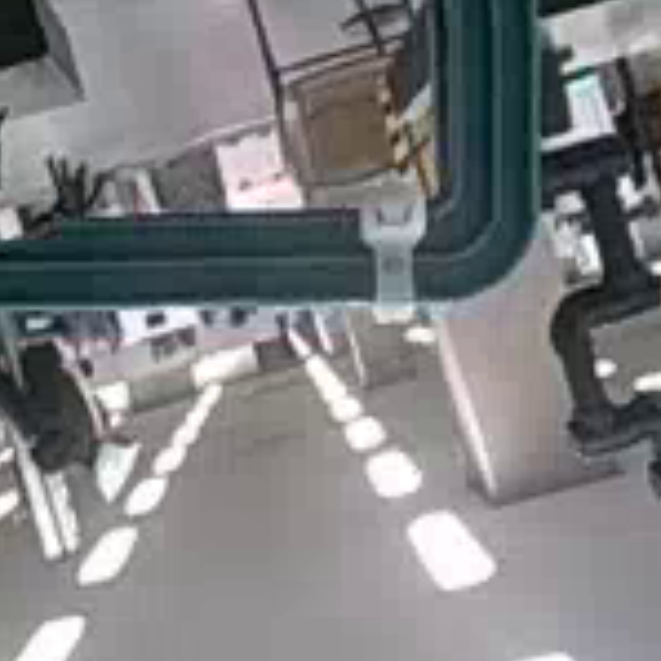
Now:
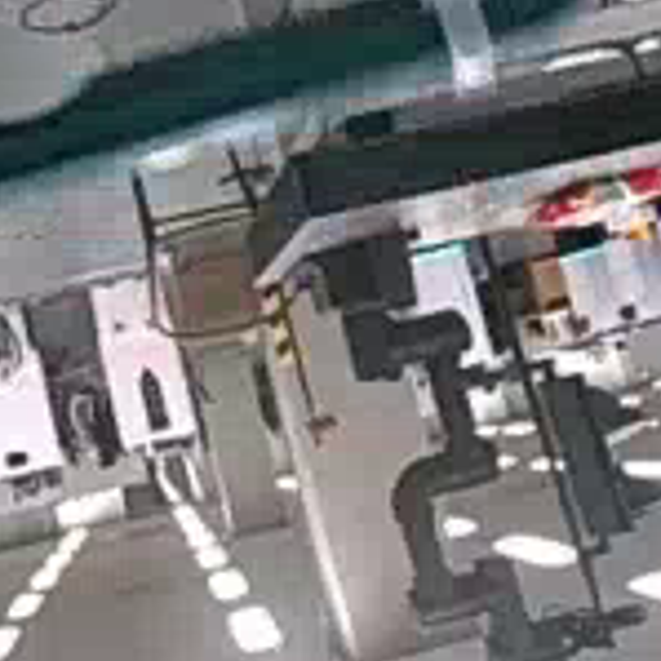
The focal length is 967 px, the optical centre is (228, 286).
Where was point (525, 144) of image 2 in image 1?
out of view
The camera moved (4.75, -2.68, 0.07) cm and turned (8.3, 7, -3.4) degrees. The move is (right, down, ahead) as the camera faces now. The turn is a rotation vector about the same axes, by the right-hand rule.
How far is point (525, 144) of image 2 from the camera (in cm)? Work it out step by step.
Match in image 1: out of view, so can't triangulate
Depth: about 141.7 cm
